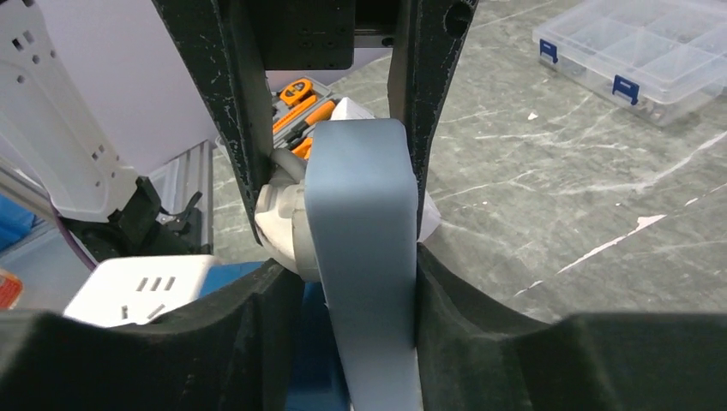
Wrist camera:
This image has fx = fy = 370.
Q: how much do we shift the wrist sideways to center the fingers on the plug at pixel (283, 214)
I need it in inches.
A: Roughly 0.8 in left.
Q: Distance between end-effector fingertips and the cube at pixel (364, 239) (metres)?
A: roughly 0.056 m
